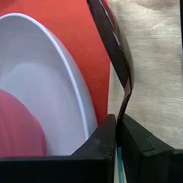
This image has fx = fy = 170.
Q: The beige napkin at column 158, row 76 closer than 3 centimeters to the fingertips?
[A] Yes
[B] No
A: B
